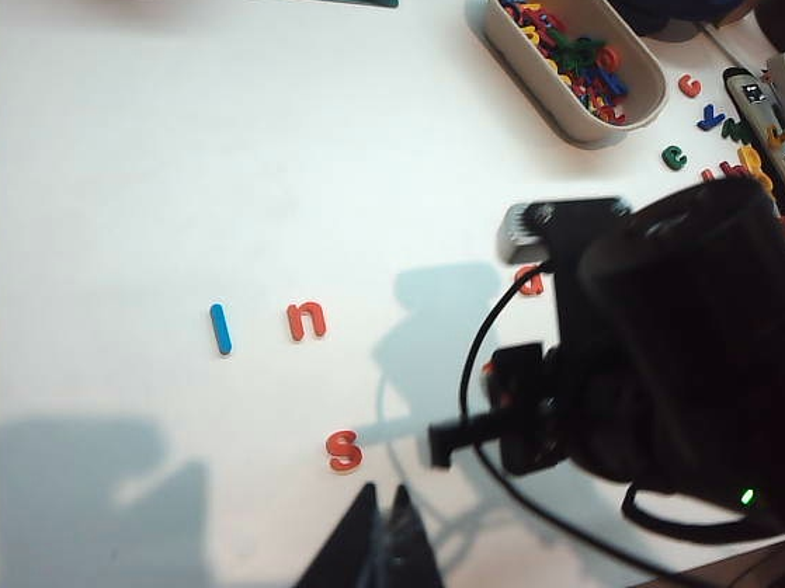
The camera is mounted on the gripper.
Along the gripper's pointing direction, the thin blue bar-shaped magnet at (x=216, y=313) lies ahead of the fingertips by 0.264 m.
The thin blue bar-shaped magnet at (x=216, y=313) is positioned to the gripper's left.
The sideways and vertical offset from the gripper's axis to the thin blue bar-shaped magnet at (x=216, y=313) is 0.136 m to the left and 0.147 m down.
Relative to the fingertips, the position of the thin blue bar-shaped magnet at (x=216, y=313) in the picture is higher.
